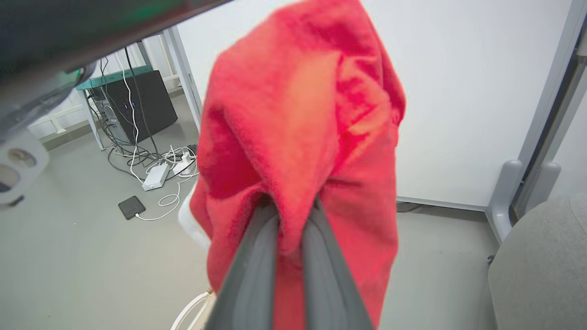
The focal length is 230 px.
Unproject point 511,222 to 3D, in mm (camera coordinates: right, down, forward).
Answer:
(607, 165, 588)

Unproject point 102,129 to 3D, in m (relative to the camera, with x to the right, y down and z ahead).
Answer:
(-1.524, -0.269, 1.756)

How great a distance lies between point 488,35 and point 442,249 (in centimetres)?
54.9

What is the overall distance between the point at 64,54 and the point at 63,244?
4.074 ft

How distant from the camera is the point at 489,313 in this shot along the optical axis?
0.47 metres

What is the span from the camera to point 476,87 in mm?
496

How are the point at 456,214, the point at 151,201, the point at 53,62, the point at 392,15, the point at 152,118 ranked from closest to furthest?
the point at 53,62
the point at 392,15
the point at 456,214
the point at 151,201
the point at 152,118

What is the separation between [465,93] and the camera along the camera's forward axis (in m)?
0.51

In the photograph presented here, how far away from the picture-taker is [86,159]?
163.1 centimetres

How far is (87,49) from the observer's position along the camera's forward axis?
0.247 ft

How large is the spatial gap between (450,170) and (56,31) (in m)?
0.76

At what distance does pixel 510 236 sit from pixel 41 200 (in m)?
2.02

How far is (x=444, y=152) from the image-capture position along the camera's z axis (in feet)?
1.97

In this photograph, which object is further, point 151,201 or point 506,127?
point 151,201

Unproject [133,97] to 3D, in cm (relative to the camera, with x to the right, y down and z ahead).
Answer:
(-119.7, -50.0, 166.4)

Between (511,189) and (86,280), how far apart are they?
1328 millimetres

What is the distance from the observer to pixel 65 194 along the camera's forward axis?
1.24 meters

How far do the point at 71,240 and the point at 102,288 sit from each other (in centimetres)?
39.5

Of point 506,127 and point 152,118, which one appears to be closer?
point 506,127

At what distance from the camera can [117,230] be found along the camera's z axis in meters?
0.91

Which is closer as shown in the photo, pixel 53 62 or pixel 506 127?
pixel 53 62

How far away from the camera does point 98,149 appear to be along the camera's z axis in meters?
1.78

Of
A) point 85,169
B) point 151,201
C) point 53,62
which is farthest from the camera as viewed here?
point 85,169
